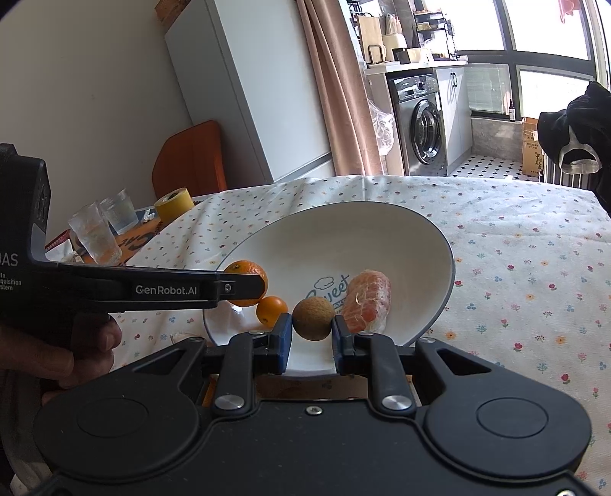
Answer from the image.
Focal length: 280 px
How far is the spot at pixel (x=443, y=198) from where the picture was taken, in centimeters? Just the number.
34.2
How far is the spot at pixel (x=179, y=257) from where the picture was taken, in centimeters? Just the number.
39.1
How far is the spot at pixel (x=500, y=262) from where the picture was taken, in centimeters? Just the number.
22.2
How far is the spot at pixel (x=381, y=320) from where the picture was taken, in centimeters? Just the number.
18.6
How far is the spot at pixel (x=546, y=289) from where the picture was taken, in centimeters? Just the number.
17.8
